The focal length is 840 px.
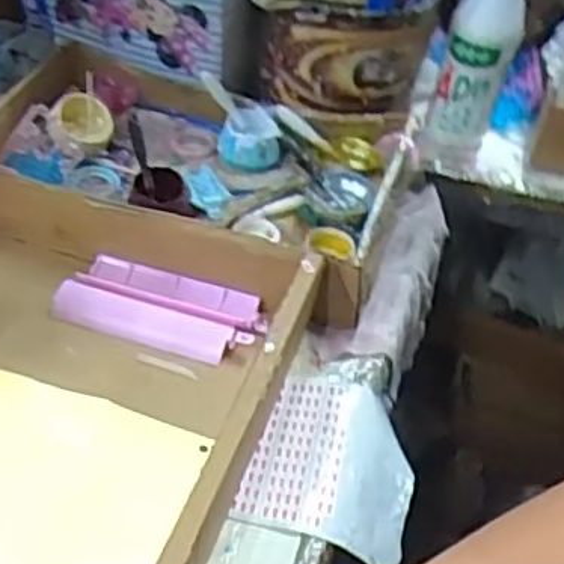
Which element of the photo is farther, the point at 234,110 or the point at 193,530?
the point at 234,110

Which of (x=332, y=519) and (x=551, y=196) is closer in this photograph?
(x=332, y=519)

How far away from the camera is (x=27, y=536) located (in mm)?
394

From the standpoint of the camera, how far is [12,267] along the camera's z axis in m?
0.55

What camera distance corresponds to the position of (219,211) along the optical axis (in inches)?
23.28

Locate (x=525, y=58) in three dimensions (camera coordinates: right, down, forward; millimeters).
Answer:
(214, -197, 800)

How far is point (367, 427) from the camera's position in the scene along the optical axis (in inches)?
19.03

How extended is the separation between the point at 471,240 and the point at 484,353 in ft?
0.39

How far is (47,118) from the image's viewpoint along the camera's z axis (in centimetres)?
61.4

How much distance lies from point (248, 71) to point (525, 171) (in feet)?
0.76

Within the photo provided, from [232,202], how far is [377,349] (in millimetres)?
153

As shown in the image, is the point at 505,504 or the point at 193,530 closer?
the point at 193,530

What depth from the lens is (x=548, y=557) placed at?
13.21 inches

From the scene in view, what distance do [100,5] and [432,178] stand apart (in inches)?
11.26

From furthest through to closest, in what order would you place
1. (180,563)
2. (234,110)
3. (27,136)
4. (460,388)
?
(460,388)
(234,110)
(27,136)
(180,563)

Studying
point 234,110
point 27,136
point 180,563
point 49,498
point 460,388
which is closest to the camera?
point 180,563

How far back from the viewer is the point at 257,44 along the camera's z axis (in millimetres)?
661

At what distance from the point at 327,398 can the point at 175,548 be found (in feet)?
0.56

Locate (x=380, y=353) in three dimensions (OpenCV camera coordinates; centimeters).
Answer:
(6.1, 4.5, 52.9)

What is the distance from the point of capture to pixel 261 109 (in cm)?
66.3

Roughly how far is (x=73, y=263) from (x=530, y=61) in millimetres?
464

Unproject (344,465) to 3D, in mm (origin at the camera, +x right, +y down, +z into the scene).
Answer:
(34, 100, 458)

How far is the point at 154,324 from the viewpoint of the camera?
51.2cm
